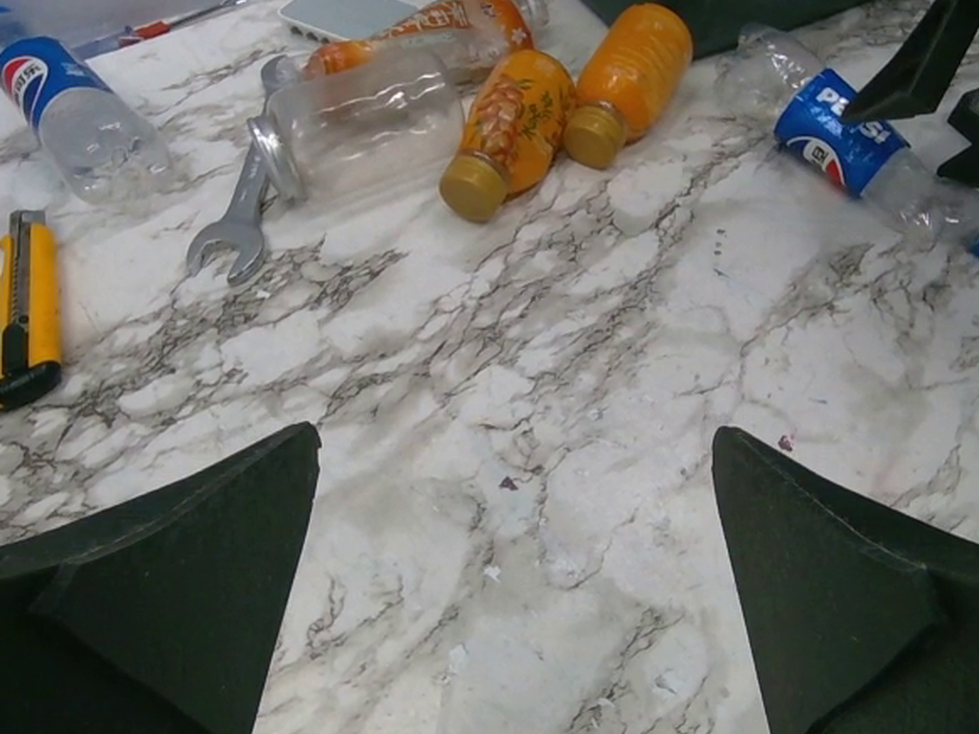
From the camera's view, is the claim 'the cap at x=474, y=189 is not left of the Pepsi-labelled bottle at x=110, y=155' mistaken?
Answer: no
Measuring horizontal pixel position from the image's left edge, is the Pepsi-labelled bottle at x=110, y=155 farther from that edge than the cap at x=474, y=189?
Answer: no
